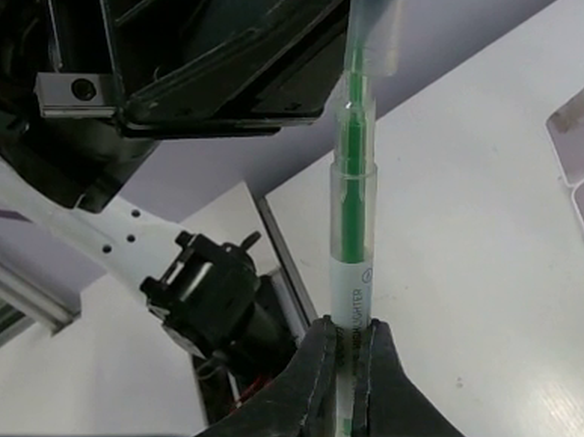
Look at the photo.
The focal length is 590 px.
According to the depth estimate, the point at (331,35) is 124 millimeters from the camera.
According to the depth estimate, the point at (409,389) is 94 millimeters from the camera.
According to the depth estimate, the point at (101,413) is 662 millimeters from the camera.
